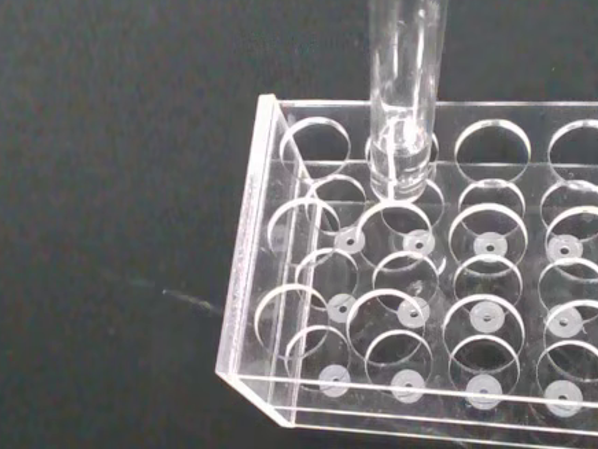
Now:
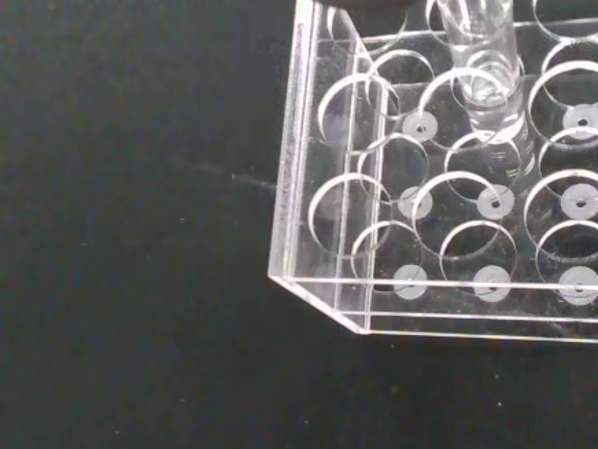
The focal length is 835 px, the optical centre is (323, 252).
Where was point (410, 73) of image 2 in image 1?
[345, 193]
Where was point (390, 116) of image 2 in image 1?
[323, 230]
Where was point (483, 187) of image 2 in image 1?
[404, 300]
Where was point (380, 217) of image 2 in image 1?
[311, 322]
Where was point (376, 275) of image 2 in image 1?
[304, 374]
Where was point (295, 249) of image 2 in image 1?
[241, 348]
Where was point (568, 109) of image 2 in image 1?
[478, 236]
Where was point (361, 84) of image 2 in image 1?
[301, 205]
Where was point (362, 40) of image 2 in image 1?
[306, 164]
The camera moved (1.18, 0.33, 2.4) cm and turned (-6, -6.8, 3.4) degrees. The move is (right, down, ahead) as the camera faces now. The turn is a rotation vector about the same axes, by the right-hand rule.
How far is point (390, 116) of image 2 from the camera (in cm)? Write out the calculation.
In image 1: (323, 230)
Lens distortion: small
Corrected for the turn = (323, 230) rotated by (6, 6.8, -3.4) degrees = (419, 138)
Shift in x = 419 - 390 = 29 px
Pixels from centre = 419 - 323 = 96 px
Depth = (focal length · move right - pixels from centre · move ahead) / shift = (835 · 1.18 - 96 · 2.4) / 29 = (985.3 - 230.4) / 29 = 754.9 / 29 = 26.0 cm
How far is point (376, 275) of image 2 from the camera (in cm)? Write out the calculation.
In image 1: (304, 374)
Lens distortion: small
Corrected for the turn = (304, 374) rotated by (6, 6.8, -3.4) degrees = (408, 284)
Shift in x = 408 - 376 = 32 px
Pixels from centre = 408 - 323 = 85 px
Depth = (focal length · move right - pixels from centre · move ahead) / shift = (835 · 1.18 - 85 · 2.4) / 32 = (985.3 - 204) / 32 = 781.3 / 32 = 24.4 cm
